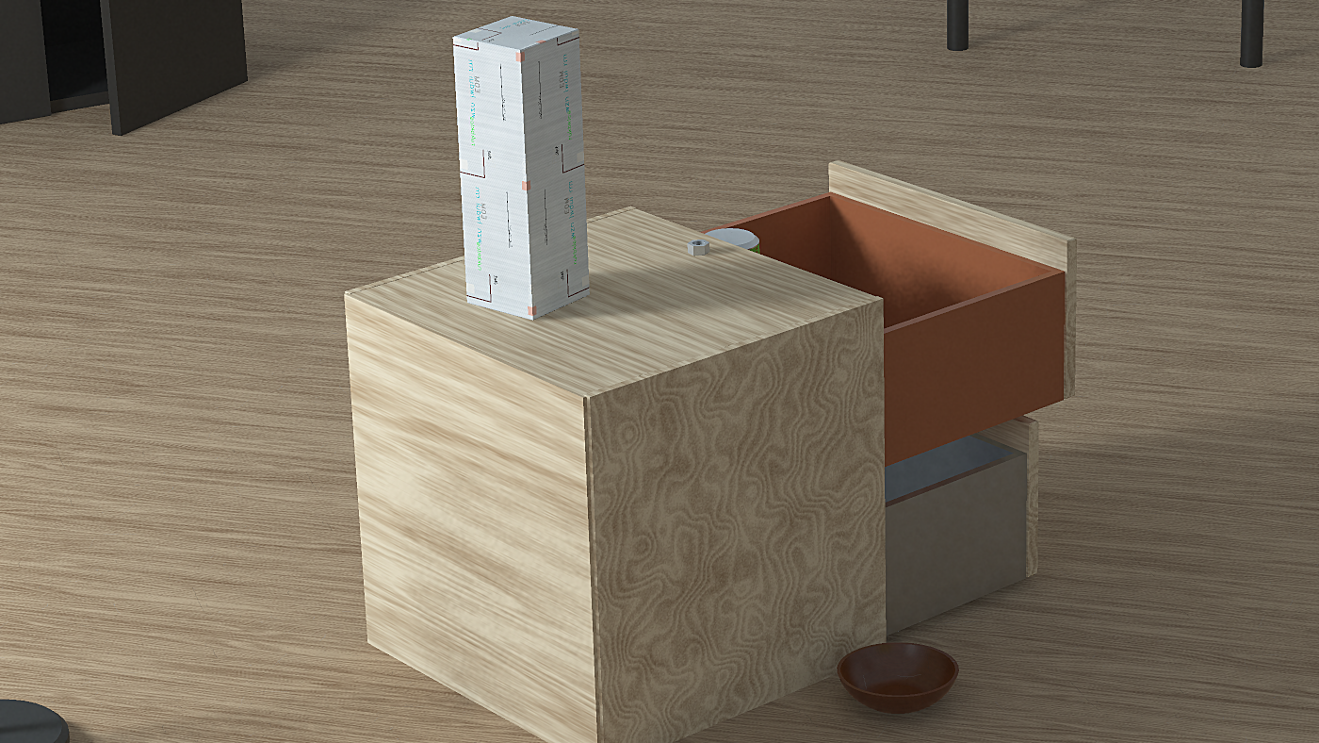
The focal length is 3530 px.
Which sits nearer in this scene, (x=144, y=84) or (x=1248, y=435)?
(x=1248, y=435)

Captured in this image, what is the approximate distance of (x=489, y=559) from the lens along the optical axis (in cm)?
281.4

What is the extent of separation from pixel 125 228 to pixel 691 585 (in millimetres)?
1431

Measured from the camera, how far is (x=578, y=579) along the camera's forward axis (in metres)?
2.72

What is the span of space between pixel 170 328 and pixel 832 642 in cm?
107.8

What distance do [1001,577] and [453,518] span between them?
1.653 feet

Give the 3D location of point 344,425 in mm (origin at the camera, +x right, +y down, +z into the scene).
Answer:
(-308, 53, 3449)

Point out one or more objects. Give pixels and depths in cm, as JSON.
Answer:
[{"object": "box", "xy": [522, 166], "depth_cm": 276.3}, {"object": "nut", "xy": [698, 247], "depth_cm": 293.7}]

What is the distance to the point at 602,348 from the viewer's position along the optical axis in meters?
2.75

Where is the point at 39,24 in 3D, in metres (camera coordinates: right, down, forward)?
(-0.770, -0.431, 4.376)

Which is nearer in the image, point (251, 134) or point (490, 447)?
point (490, 447)

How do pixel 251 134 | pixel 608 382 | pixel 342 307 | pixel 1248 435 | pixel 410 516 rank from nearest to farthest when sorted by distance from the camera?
pixel 608 382, pixel 410 516, pixel 1248 435, pixel 342 307, pixel 251 134

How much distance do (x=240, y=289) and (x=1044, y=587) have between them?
1.13m

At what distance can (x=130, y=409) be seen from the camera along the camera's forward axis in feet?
11.50

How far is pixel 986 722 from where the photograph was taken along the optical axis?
282.6 cm

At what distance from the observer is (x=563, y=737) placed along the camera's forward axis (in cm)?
279.7

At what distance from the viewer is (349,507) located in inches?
128.46

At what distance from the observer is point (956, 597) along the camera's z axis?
9.863ft
